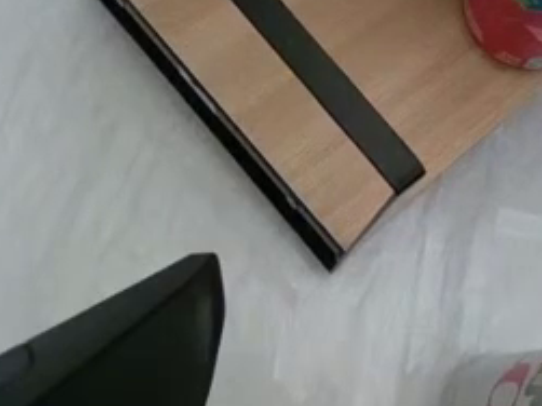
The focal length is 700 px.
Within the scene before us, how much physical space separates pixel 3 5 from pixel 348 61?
0.607ft

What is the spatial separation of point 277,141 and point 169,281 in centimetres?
23.4

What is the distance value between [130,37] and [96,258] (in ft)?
0.386

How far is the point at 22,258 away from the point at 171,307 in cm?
28.5

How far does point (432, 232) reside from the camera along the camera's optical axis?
36.8 cm

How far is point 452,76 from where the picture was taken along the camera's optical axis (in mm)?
337

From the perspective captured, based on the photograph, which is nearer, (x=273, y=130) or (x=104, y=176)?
(x=273, y=130)

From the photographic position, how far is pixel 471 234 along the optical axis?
1.211 ft

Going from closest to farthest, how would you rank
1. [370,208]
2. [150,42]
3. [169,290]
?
[169,290]
[370,208]
[150,42]

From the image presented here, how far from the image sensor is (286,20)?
0.675ft

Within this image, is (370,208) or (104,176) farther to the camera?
(104,176)

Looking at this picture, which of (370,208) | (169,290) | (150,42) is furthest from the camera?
(150,42)

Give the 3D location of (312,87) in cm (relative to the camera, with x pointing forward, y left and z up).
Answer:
(20.2, -1.2, 3.3)

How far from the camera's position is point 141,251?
360 millimetres

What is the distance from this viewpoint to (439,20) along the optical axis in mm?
345

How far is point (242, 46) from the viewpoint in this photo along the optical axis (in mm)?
338

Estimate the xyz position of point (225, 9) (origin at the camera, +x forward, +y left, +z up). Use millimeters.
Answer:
(342, 20, 93)

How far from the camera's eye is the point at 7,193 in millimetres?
364

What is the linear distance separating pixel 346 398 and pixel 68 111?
200 mm

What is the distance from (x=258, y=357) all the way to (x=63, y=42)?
19.1 centimetres

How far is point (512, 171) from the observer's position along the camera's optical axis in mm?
379

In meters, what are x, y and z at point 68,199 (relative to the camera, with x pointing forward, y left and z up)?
(0.365, 0.096, 0.002)
